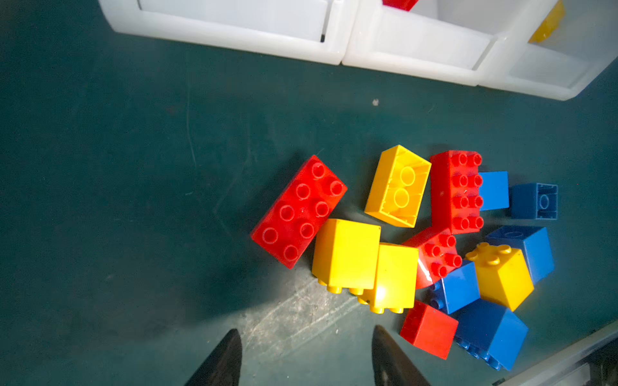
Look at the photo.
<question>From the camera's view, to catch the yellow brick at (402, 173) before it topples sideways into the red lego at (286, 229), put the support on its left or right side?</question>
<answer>left</answer>
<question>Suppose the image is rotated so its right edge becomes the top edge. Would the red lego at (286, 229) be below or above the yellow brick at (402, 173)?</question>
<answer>below</answer>
